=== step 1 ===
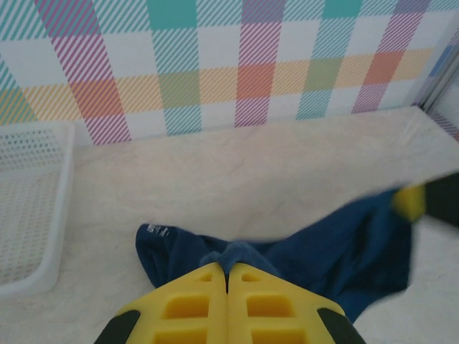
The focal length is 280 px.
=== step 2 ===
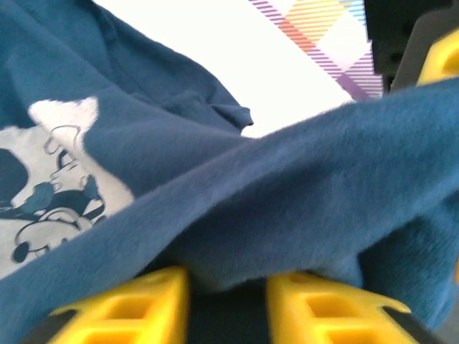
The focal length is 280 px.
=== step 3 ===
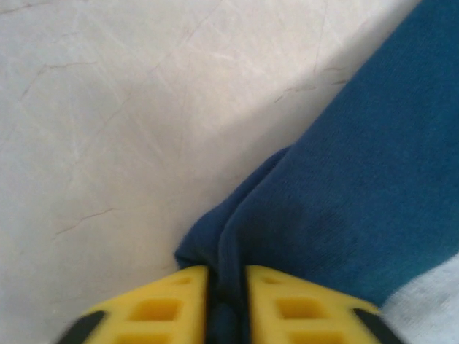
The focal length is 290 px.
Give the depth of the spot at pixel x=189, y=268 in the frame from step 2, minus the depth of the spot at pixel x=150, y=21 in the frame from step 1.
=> -16.7 in
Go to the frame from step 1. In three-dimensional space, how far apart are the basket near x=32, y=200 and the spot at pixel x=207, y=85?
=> 17.0 in
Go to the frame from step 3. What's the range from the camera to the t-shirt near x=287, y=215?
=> 3.4 in
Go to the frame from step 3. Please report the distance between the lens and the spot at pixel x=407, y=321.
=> 4.1 in
